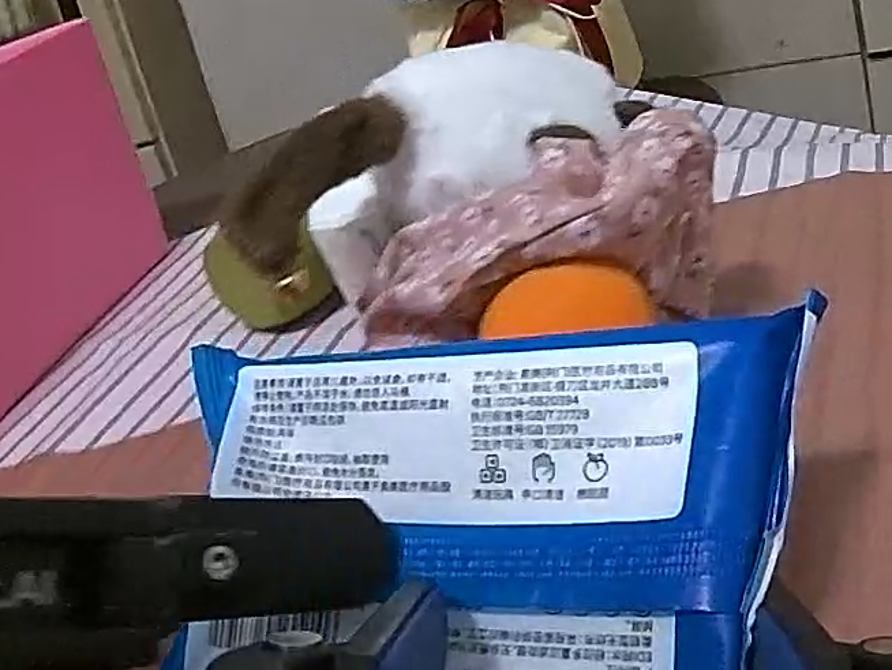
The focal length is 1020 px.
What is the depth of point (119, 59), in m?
1.178
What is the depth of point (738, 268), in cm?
29.4
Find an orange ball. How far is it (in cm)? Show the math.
Location: (568, 296)
Endpoints: (486, 304), (646, 290)
Size in pixels = sqrt((646 - 486)**2 + (304 - 290)**2) = 161 px
True size ~ 3.5 cm
Distance = focal length * true size / size in pixels = 1020 * 3.5 / 161 = 22.2 cm
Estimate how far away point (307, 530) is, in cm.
13.1
